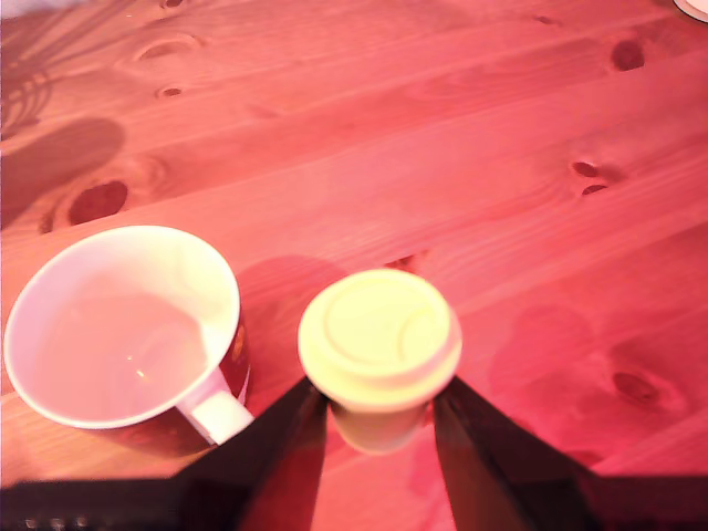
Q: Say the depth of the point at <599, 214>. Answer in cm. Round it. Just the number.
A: 31
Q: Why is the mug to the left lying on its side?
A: The mug isn't on its side; it's standing upright.
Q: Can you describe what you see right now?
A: I see my two dark gripper fingers around a small pale yellow lidded object that looks like a miniature takeaway cup, next to a mug with a white interior on a reddish-lit wooden table.
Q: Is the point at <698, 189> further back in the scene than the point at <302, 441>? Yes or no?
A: Yes.
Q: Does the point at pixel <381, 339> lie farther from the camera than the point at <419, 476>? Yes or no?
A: No.
